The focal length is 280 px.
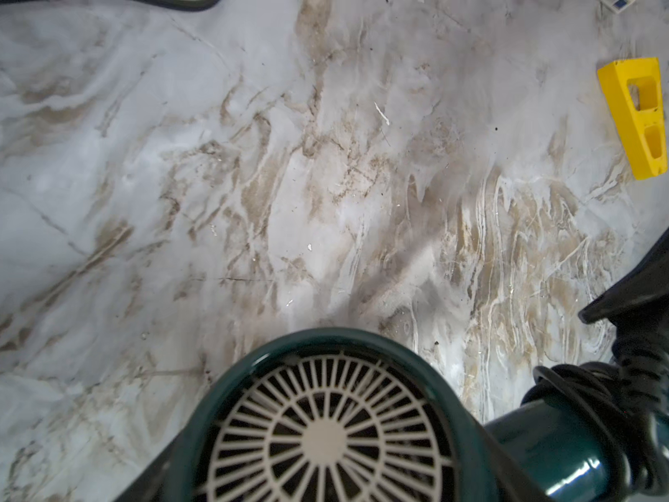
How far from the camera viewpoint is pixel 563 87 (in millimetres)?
301

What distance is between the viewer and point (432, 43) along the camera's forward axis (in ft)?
0.78

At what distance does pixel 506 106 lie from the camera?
0.27m

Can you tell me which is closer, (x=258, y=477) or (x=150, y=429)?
(x=258, y=477)

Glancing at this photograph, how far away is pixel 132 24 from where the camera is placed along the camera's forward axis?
0.522ft

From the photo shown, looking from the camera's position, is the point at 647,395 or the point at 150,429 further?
the point at 150,429

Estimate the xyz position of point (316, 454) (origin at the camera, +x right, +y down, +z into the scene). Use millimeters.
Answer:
(-4, 44, 63)

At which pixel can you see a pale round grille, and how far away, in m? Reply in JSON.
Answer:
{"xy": [333, 438], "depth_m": 0.065}

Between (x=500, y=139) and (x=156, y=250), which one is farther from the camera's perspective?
(x=500, y=139)

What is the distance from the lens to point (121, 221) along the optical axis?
0.486 feet

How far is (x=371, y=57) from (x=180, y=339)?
0.724ft

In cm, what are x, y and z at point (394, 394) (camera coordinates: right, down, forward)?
(1.5, 3.5, 7.1)

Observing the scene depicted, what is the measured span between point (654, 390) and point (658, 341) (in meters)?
0.02

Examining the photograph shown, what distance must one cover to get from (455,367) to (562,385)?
0.11 metres

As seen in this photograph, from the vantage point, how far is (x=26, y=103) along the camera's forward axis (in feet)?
0.46

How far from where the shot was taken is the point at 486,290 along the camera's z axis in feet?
0.78

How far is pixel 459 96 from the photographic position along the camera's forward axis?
0.24 m

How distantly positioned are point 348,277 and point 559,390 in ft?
0.40
